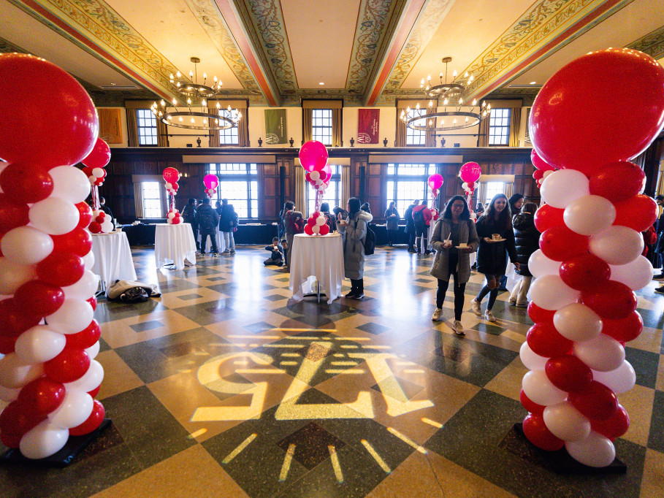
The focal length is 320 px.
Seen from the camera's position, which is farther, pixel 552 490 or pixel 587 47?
pixel 587 47

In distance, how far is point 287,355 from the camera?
110 inches

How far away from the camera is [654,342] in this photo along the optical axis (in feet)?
10.2

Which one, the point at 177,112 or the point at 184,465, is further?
the point at 177,112

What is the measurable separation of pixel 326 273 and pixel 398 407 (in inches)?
89.4

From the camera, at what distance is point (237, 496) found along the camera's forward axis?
142 centimetres

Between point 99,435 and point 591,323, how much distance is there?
8.55 ft

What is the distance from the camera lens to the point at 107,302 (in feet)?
13.9

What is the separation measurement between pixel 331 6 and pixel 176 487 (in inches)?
279

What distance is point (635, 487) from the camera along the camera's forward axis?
1.49m

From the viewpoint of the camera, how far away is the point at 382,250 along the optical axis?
9.40m

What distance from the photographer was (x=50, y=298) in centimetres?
149

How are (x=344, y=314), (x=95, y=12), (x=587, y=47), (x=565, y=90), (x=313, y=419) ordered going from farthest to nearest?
1. (x=587, y=47)
2. (x=95, y=12)
3. (x=344, y=314)
4. (x=313, y=419)
5. (x=565, y=90)

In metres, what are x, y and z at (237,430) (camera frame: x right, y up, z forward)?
(-0.55, -1.05, 1.84)

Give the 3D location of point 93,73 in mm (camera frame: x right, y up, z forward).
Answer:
(-6624, 4876, 8776)

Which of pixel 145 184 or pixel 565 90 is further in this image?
pixel 145 184

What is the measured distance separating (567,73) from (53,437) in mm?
3010

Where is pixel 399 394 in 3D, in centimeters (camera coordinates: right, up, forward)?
(47, -101, 222)

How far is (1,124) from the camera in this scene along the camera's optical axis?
139 cm

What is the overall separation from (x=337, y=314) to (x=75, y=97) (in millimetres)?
3110

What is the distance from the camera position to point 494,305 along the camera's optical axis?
4240mm

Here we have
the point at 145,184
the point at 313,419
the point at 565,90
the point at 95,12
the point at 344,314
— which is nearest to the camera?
the point at 565,90

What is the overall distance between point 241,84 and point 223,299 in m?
7.88
